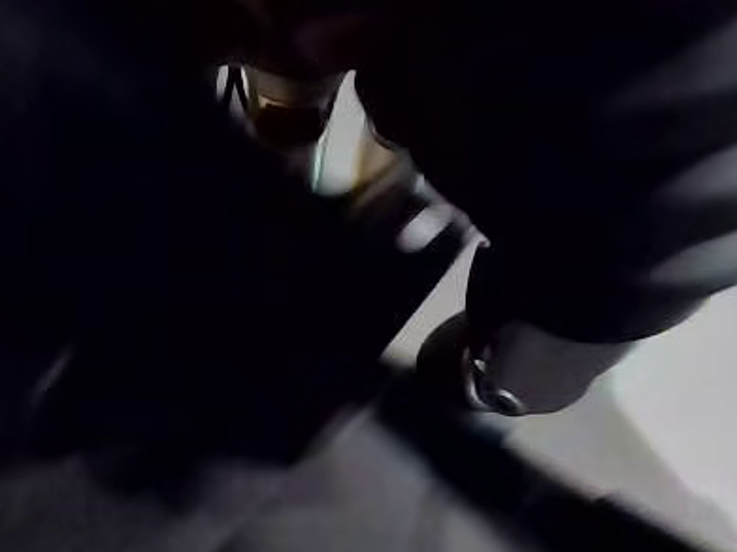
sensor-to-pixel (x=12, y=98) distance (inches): 2.9
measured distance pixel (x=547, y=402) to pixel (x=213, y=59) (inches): 3.6
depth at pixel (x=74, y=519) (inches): 3.5
